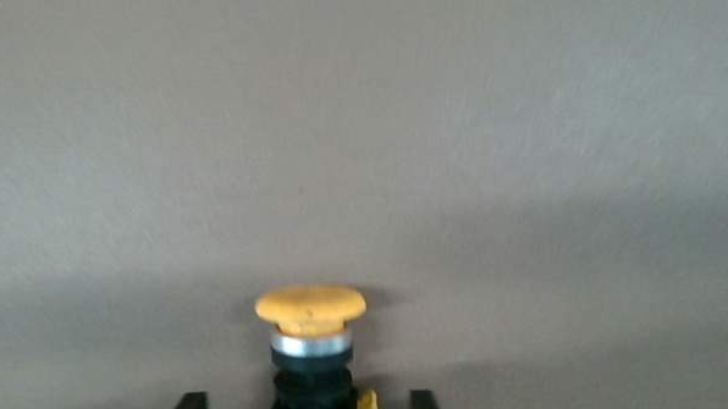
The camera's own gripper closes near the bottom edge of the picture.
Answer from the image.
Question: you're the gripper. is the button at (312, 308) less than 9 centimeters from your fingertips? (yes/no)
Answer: yes

